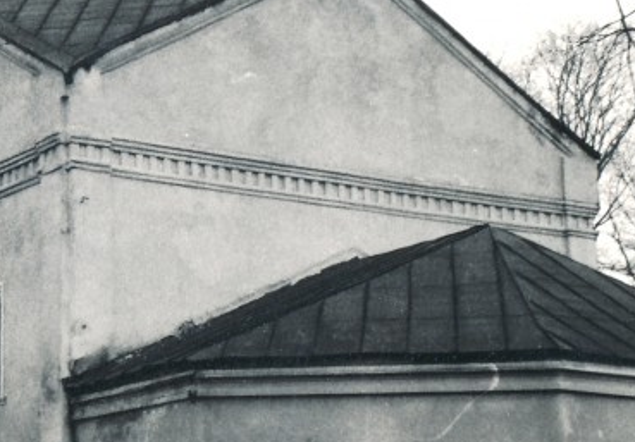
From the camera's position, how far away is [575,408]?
14899 mm

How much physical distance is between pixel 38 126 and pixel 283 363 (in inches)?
211

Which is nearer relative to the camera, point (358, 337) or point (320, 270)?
point (358, 337)

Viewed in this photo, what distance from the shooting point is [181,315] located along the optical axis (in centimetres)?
1867

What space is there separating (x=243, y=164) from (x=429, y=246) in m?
2.88

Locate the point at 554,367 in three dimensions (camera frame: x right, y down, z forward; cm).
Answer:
(234, 145, 1487)

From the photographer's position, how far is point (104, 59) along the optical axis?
61.1 feet

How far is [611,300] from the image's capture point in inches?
680

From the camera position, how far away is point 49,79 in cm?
1862

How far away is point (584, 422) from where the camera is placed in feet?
48.9

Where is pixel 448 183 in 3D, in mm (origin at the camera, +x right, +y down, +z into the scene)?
(1846, -534, 21330)

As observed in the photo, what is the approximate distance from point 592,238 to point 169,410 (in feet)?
29.1

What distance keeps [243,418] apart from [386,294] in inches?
93.1

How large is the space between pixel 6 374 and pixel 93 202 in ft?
8.55

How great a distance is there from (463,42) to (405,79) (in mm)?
1127

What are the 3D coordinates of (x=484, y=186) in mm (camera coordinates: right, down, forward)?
(2388, -490, 21648)

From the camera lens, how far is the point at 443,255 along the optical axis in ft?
57.9

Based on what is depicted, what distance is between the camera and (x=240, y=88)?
19.7m

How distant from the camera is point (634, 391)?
1525cm

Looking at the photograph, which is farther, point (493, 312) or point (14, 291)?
point (14, 291)

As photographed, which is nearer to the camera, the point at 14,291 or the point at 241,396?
the point at 241,396
